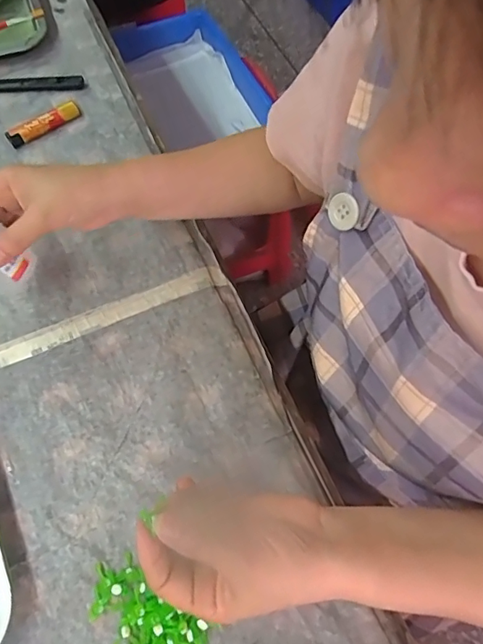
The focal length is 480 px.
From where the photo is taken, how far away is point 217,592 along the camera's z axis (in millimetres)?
271

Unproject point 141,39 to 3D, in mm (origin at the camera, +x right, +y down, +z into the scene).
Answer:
(-197, -552, 920)

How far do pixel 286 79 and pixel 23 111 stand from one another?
122.8cm

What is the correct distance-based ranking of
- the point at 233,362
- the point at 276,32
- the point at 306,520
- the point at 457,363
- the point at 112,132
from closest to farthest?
the point at 457,363 → the point at 306,520 → the point at 233,362 → the point at 112,132 → the point at 276,32

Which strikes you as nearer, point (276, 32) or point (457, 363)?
point (457, 363)

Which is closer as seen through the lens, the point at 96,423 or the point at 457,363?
the point at 457,363

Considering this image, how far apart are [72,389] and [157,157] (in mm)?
202

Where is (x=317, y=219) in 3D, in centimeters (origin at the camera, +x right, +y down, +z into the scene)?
(5.4, -7.3, 34.4)

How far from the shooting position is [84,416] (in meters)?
0.373

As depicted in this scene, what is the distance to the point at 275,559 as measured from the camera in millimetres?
262

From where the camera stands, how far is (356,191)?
30.5 centimetres

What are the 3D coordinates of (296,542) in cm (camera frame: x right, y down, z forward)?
(3.0, 12.3, 27.3)

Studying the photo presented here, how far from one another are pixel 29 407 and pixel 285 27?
171.7 centimetres

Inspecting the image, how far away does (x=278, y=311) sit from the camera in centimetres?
55.2

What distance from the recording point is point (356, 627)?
0.325m

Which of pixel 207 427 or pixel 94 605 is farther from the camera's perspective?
pixel 207 427

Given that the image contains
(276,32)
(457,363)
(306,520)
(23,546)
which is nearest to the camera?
(457,363)

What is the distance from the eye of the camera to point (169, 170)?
0.393 m

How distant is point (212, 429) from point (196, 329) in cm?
8.6

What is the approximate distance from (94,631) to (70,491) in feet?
0.298

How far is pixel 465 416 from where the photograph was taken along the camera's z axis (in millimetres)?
272

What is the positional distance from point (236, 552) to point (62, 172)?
0.293 metres

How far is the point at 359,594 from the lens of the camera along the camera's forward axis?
0.277m
